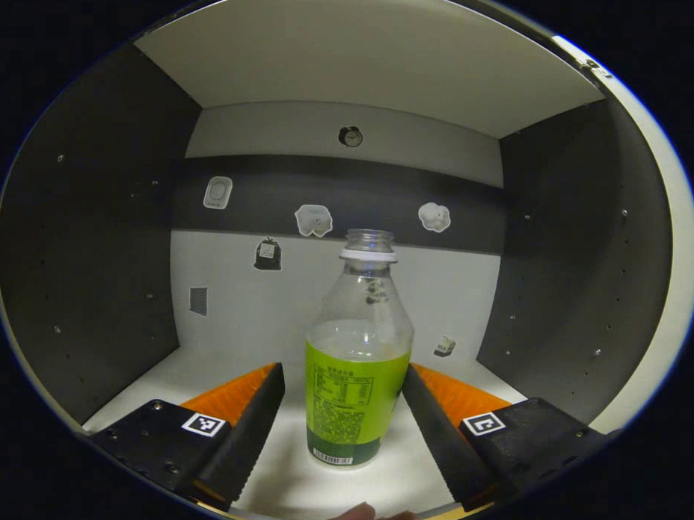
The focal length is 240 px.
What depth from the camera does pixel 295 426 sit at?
0.587ft

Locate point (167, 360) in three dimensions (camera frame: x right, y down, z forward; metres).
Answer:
(-0.252, 0.161, 0.238)

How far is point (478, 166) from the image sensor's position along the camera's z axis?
0.995 feet

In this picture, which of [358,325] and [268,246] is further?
[268,246]

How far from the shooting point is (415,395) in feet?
0.378

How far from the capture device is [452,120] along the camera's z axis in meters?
0.288

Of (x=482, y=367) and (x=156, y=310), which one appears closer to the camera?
(x=156, y=310)

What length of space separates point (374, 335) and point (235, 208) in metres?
0.245

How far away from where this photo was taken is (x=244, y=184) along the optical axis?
264 mm

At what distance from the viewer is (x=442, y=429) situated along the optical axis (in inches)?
2.79

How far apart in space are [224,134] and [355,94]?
0.187 metres

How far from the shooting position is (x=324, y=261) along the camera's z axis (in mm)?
290

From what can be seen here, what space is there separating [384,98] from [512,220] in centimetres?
27.4

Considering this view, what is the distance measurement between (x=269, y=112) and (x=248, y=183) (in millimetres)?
124

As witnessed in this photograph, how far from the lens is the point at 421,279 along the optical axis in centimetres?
30.9

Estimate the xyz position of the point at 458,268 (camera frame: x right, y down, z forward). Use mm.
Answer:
(157, 14, 313)

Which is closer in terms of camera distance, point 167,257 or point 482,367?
point 167,257
